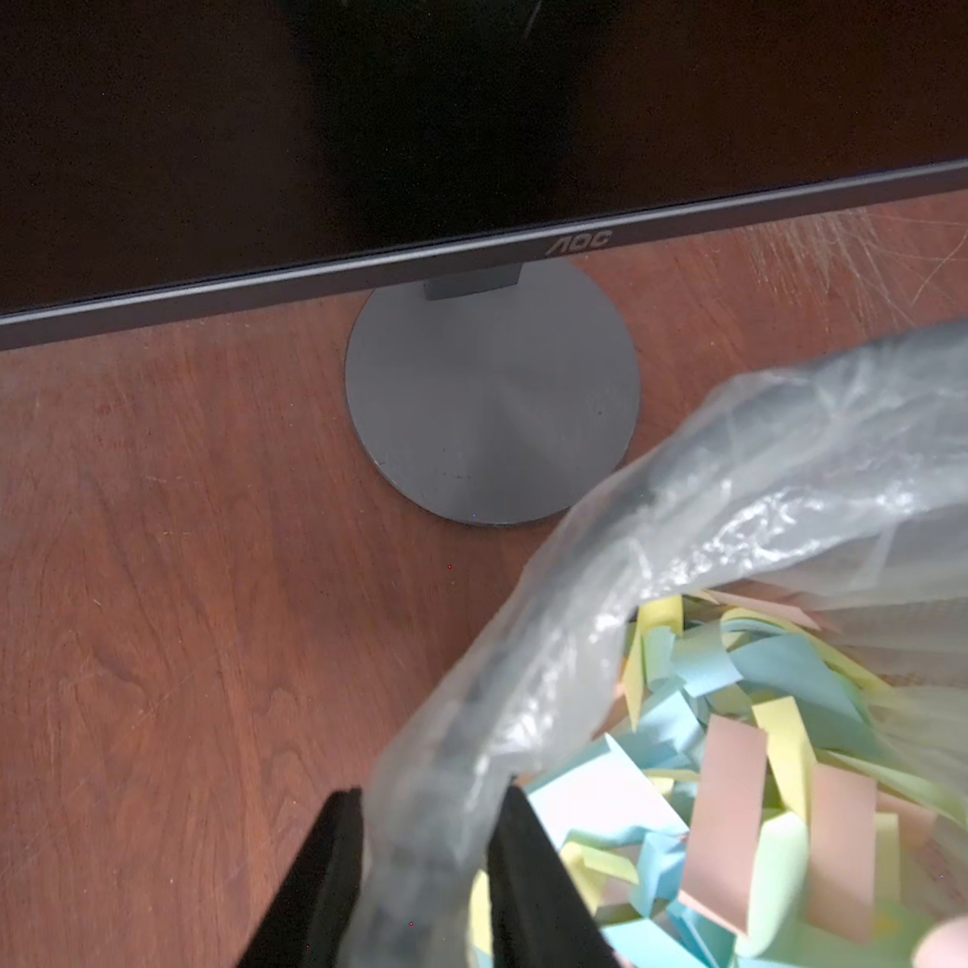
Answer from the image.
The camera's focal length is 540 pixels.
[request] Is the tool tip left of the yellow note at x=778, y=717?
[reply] Yes
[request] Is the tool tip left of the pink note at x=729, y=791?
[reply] Yes
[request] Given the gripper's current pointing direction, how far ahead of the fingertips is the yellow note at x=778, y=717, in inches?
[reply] About 3.0 inches
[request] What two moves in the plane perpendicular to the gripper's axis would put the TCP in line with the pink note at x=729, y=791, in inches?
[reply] Right by 4.0 inches; down by 3.2 inches
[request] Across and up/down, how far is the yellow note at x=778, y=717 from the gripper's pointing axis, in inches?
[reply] Right by 4.9 inches; down by 2.7 inches
